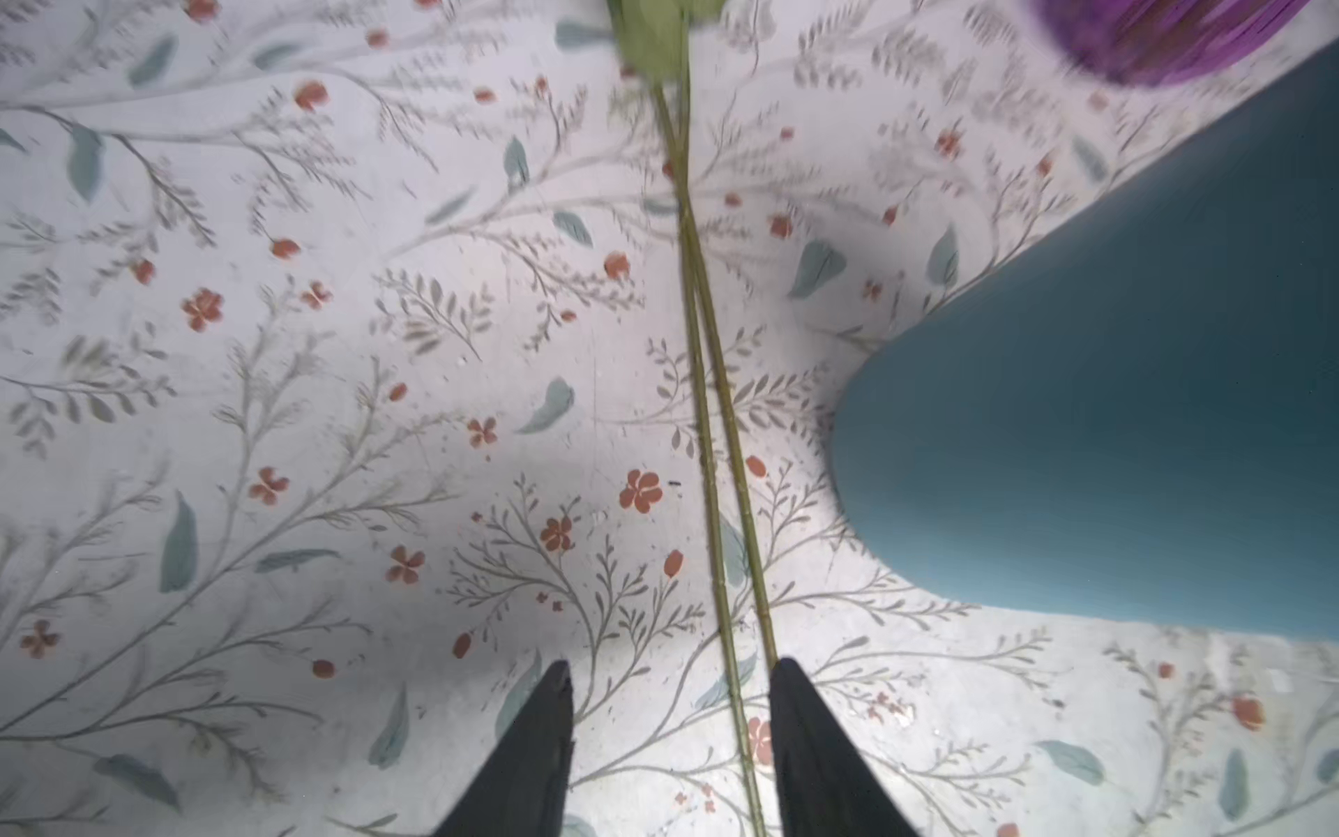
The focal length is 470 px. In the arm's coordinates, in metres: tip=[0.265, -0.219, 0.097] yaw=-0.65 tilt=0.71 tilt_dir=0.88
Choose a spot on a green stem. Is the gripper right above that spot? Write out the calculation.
Green stem: at (657, 91)
Going straight down, the gripper lands at: (655, 623)
Offset right in the image ≈ -0.001 m
Offset up in the image ≈ 0.224 m
Image right, in the arm's axes = (cos(yaw), sin(yaw)) = (cos(-0.65), sin(-0.65)) = (0.796, -0.605)
Image up, in the arm's axes = (-sin(yaw), cos(yaw)) = (0.605, 0.796)
Move = offset right × image right + offset up × image up = -0.001 × (0.796, -0.605) + 0.224 × (0.605, 0.796) = (0.135, 0.179) m
Goal = tip + move = (0.265, -0.219) + (0.135, 0.179) = (0.400, -0.040) m
Distance to move = √(0.135² + 0.179²) = 0.224 m
Lined up (within 0.02 m)? 0.224 ≥ 0.02, so no
